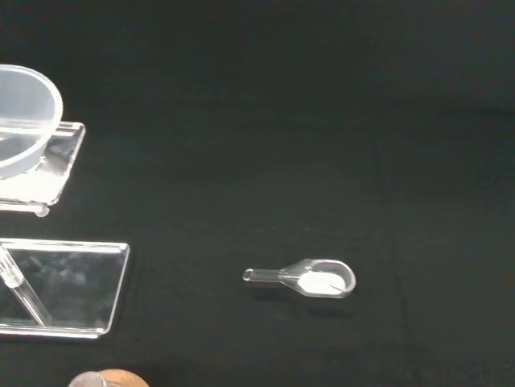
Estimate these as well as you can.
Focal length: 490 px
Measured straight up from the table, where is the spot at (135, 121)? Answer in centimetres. 0
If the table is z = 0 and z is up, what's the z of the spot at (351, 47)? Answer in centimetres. 6
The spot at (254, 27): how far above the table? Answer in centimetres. 8
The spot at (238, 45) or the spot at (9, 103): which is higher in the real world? spot at (9, 103)
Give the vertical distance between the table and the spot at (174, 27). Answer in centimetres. 8
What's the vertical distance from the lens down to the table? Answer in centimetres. 43
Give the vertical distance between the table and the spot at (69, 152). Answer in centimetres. 18
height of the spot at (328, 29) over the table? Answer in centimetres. 9
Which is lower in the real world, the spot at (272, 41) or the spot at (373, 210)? spot at (373, 210)
